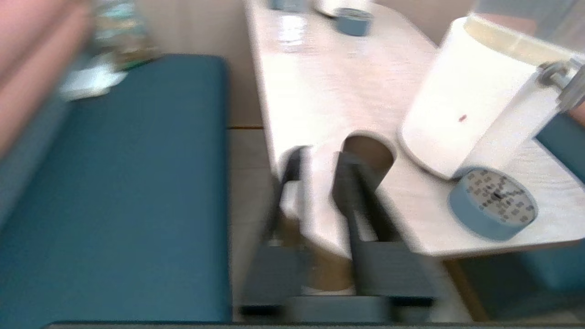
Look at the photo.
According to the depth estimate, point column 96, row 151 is 89 centimetres from the camera.
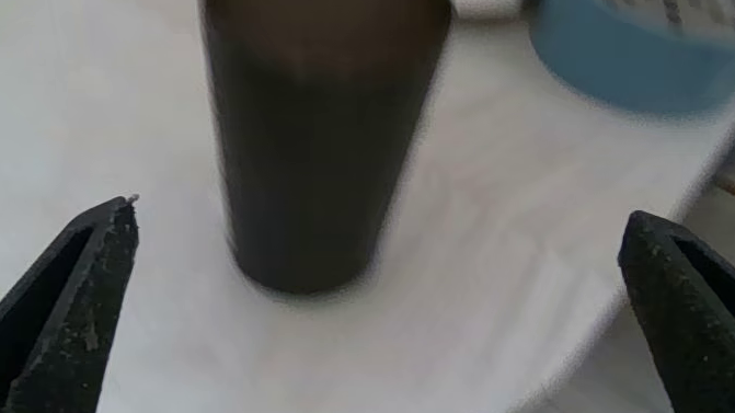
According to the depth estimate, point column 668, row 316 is 12 centimetres from the camera.
